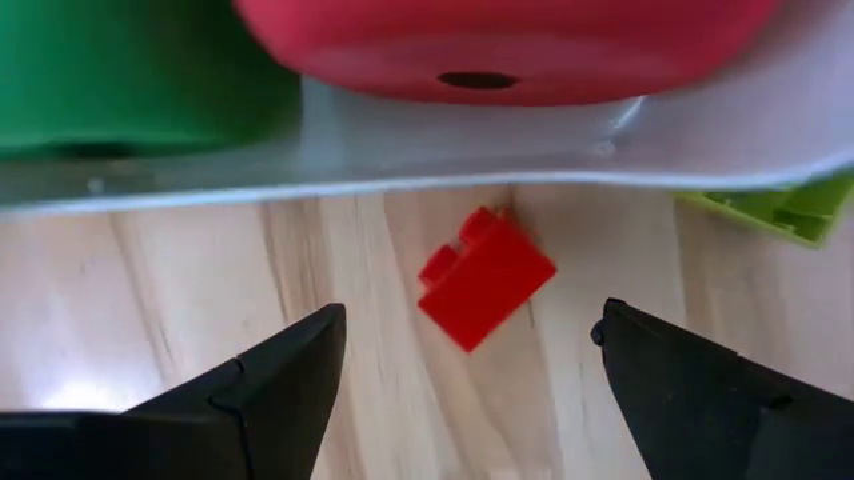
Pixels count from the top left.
[request] Moving the small red block at (489, 275) only sideways to close the gap with the lime block at (787, 214), does it go right or left?
Options: right | left
[reply] right
[request] Coming at the lime block at (787, 214) from the side opposite the gripper: is that from the right or left in the image?
Options: right | left
[reply] right
